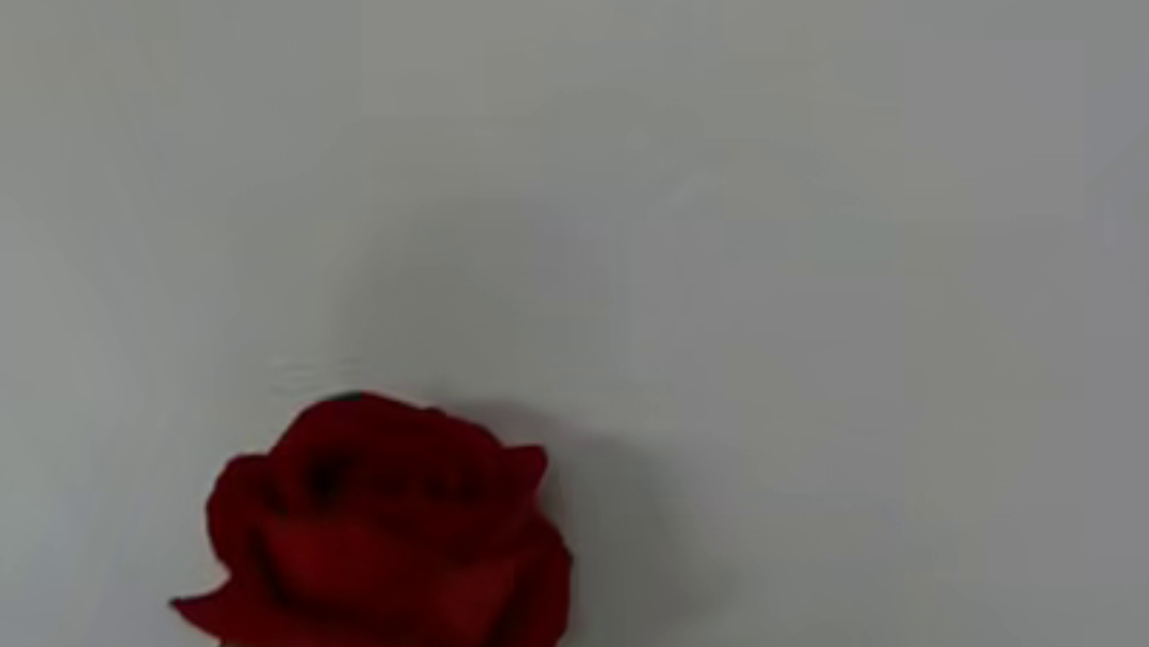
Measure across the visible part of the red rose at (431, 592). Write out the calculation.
Actual size: about 8.5 cm
Endpoints: (208, 509), (557, 639)
Size in pixels = sqrt((557 - 208)^2 + (639 - 509)^2) = 372 px
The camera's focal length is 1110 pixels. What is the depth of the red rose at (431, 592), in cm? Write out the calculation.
Distance = focal length * actual size / size in pixels = 1110 * 8.5 / 372 = 25.4 cm
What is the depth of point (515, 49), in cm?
24.8
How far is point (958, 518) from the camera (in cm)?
23.6
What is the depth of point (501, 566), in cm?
24.6
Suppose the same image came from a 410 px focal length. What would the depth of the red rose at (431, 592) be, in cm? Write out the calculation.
Distance = focal length * actual size / size in pixels = 410 * 8.5 / 372 = 9.4 cm
